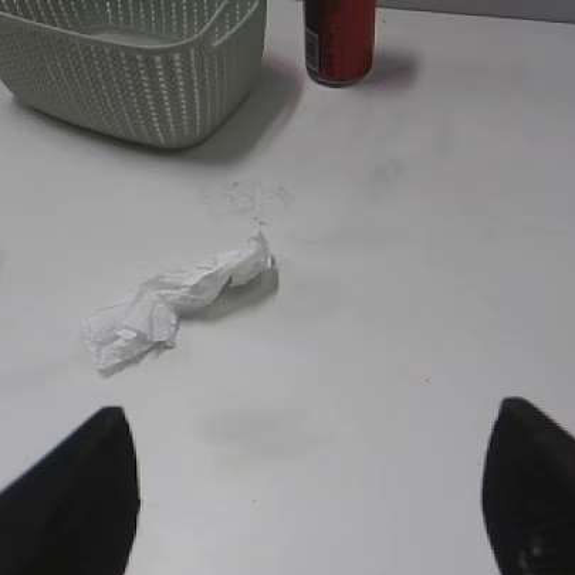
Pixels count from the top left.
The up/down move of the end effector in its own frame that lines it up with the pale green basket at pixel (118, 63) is 34 mm up.
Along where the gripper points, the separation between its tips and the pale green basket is 376 mm.
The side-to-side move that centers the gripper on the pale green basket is 117 mm left.
